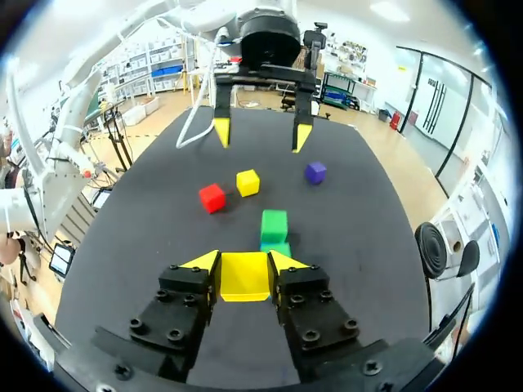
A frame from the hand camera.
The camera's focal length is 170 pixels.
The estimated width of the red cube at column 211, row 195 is 1.4in.
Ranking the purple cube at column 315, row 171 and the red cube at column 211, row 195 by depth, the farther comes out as the purple cube.
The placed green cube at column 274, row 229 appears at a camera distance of 7.7in.
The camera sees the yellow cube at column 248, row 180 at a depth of 11.5in.
